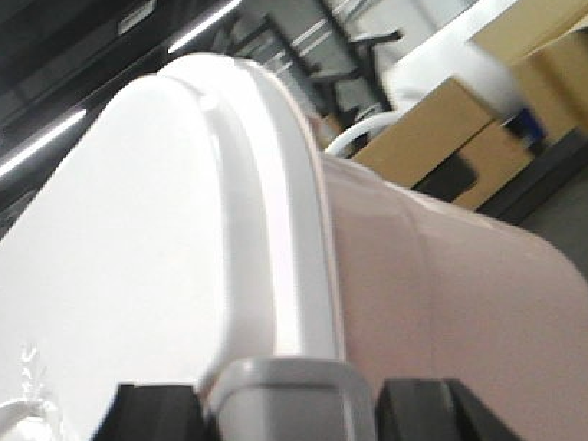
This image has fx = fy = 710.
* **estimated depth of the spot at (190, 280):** 131 millimeters
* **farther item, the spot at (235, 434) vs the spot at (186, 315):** the spot at (186, 315)
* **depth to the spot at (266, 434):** 97 millimeters
